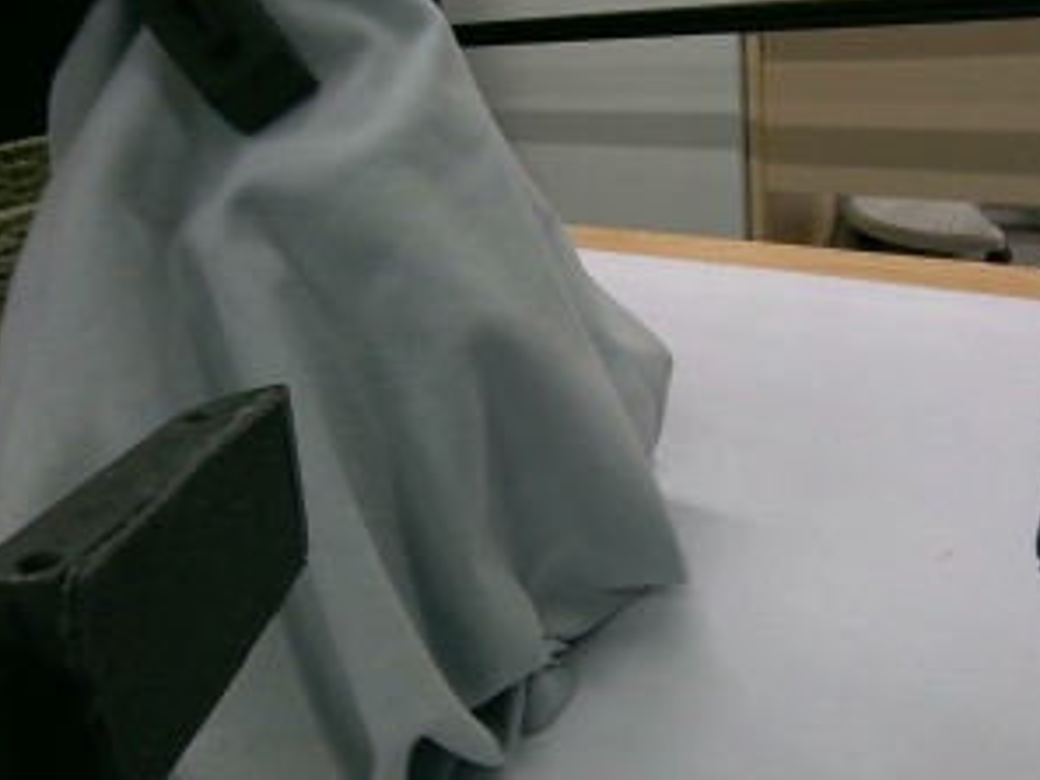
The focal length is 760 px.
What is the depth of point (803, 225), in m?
1.864
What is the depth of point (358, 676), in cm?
17.5
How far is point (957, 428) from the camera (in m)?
0.325
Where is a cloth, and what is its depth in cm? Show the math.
Location: (330, 257)
Endpoints: (12, 300), (647, 458)
Span in the image = √((647 − 12)² + (458 − 300)²) = 654 px
True span ≈ 16.3 cm
Distance from the camera = focal length × true span ÷ span in the image = 760 × 16.3 ÷ 654 = 18.9 cm
